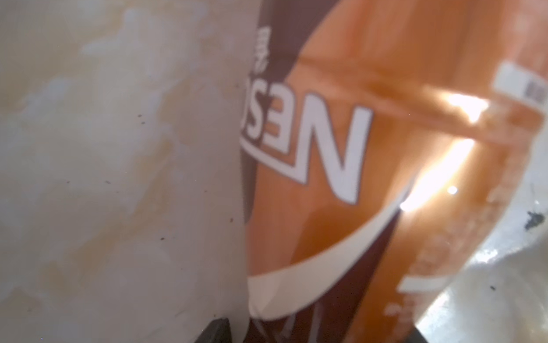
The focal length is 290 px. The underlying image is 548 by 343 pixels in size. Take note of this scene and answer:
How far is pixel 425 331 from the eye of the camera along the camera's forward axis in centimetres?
10.2

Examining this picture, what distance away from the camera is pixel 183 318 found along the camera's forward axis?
10.5cm

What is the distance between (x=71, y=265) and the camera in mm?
104

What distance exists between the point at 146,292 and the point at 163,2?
8.7 cm

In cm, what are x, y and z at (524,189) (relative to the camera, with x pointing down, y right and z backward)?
(0.6, 8.8, -9.4)

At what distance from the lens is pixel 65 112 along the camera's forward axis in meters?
0.10

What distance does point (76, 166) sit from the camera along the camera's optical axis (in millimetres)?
100

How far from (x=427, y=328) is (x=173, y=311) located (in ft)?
0.29

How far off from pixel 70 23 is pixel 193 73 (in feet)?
0.12

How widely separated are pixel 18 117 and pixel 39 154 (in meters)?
0.01

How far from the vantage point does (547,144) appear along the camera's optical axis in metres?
0.09

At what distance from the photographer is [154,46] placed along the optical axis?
0.310 ft

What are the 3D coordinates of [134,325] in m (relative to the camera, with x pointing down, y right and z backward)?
(0.048, -0.046, -0.105)

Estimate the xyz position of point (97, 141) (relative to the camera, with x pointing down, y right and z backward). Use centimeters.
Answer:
(-0.9, -5.4, -9.9)

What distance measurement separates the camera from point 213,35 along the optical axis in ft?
0.31

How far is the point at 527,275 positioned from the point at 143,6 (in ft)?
0.51

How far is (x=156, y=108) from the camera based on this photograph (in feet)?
0.32
